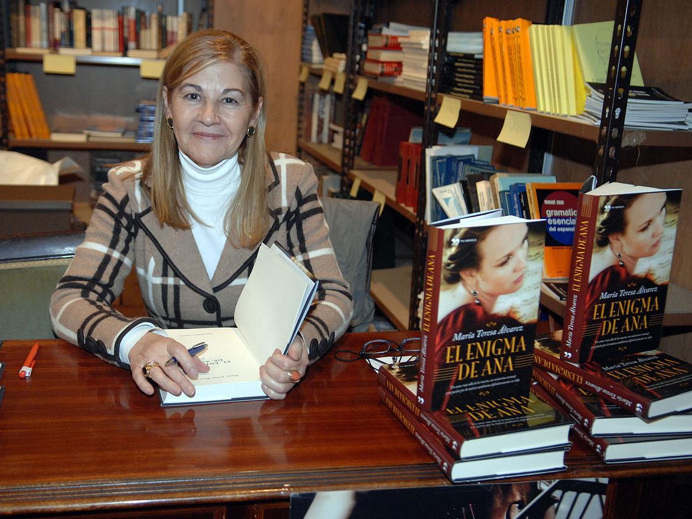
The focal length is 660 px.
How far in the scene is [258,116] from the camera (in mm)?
1621

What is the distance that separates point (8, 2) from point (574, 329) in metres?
3.47

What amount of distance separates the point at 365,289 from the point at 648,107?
3.09 feet

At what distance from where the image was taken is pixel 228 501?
89 cm

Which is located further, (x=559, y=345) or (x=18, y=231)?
(x=18, y=231)

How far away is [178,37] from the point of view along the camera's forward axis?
3655 mm

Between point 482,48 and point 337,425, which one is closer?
point 337,425

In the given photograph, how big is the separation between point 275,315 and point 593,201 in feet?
1.78

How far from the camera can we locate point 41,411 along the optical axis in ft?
3.41

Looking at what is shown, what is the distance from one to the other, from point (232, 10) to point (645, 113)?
303 cm

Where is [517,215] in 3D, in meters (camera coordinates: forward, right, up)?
(1.73, 0.44, 0.11)

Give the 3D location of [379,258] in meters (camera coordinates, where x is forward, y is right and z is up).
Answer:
(3.06, 0.15, 0.01)

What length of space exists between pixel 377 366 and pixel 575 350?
365 millimetres

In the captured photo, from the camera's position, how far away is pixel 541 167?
2.16 metres

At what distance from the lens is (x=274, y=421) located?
1.04m

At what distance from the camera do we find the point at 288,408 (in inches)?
42.9

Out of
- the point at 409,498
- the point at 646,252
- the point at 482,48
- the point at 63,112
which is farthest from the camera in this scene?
the point at 63,112

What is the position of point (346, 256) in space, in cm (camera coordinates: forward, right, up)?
(202, 0, 1)

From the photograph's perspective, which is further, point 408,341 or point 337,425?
point 408,341

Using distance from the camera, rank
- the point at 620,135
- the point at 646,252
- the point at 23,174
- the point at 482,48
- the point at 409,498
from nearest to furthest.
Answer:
the point at 409,498
the point at 646,252
the point at 620,135
the point at 482,48
the point at 23,174

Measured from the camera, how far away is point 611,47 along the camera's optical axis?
128 centimetres

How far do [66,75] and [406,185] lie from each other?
2.46 m

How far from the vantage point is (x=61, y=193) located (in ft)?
6.03
